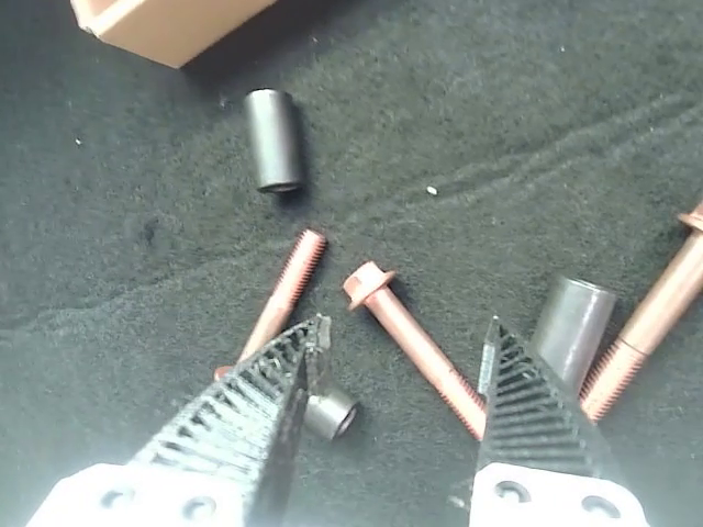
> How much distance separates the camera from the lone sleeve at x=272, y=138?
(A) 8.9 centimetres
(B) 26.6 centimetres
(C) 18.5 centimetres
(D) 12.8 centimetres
C
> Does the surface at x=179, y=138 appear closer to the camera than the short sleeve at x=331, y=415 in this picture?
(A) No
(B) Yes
A
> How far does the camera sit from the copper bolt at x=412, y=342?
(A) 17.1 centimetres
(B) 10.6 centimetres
A
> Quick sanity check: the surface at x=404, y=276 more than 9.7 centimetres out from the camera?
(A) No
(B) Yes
B
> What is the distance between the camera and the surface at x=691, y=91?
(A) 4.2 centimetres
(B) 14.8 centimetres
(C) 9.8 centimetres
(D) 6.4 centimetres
B
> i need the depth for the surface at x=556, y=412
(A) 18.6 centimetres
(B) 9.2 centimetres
B
